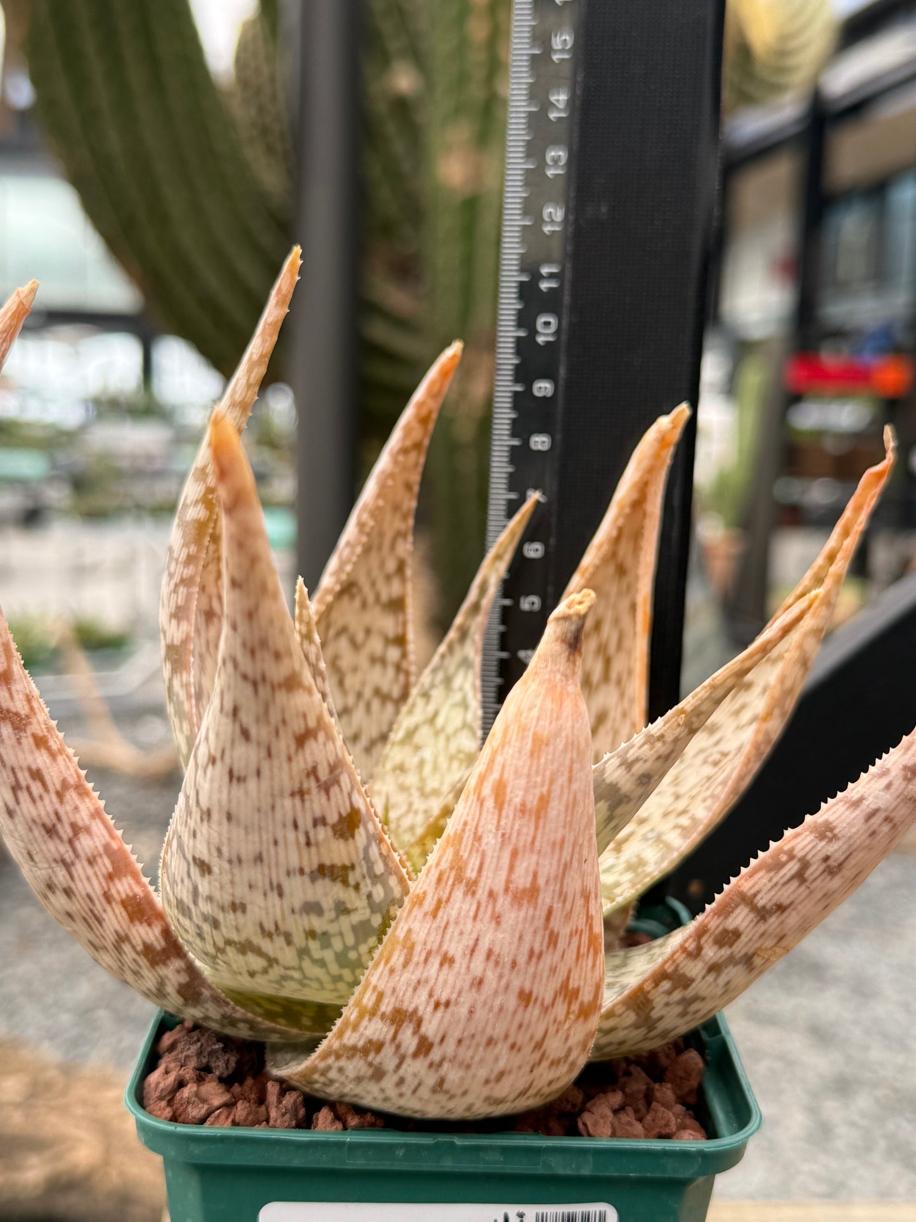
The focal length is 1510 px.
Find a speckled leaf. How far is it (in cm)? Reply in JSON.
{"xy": [274, 803], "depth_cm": 23.0}
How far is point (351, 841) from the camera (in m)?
0.238
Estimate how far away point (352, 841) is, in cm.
23.8
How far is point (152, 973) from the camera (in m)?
0.260
